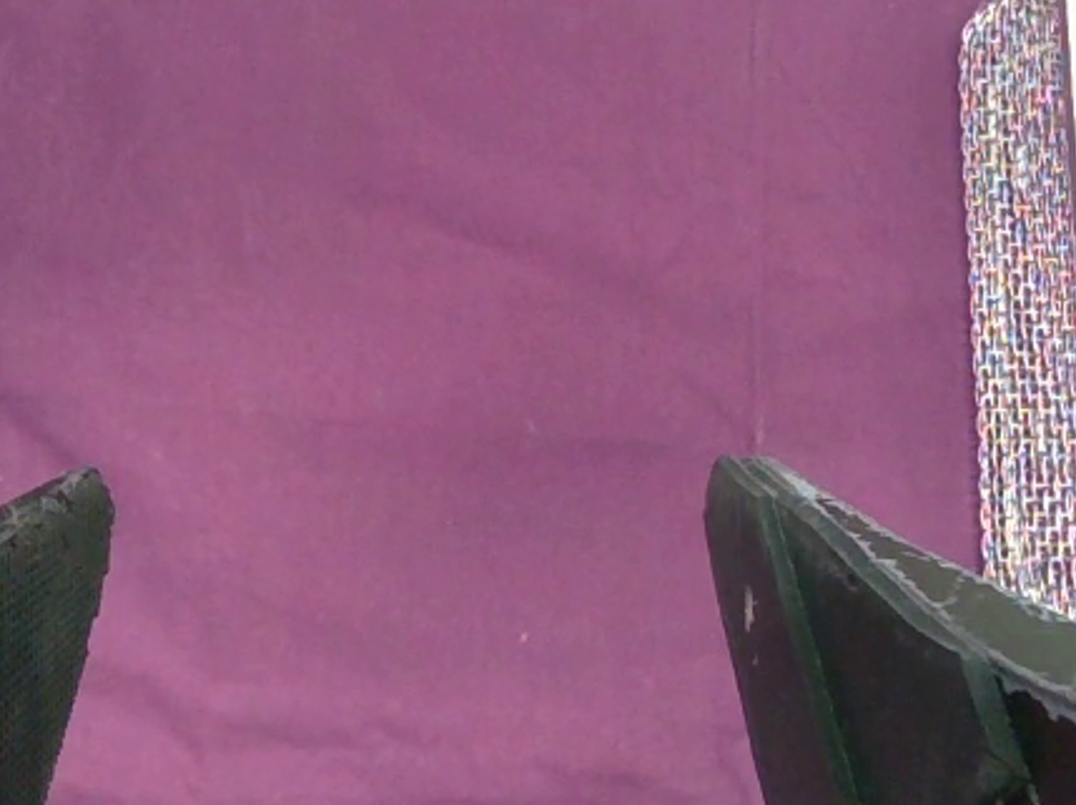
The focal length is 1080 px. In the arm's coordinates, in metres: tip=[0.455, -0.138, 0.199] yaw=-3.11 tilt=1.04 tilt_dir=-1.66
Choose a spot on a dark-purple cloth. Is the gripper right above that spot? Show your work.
Dark-purple cloth: at (18, 126)
Where the gripper would land: (323, 492)
Gap right in the image ≈ -0.093 m
Gap up in the image ≈ 0.105 m
Image right, in the arm's axes = (cos(yaw), sin(yaw)) = (cos(-3.11), sin(-3.11)) = (-1.000, -0.032)
Image up, in the arm's axes = (-sin(yaw), cos(yaw)) = (0.032, -1.000)
Move = gap right × image right + gap up × image up = -0.093 × (-1.000, -0.032) + 0.105 × (0.032, -1.000) = (0.096, -0.102) m
Goal = tip + move = (0.455, -0.138) + (0.096, -0.102) = (0.551, -0.240) m
Length of the move = √(0.096² + (-0.102)²) = 0.140 m
Lined up (within 0.02 m)? 0.140 ≥ 0.02, so no
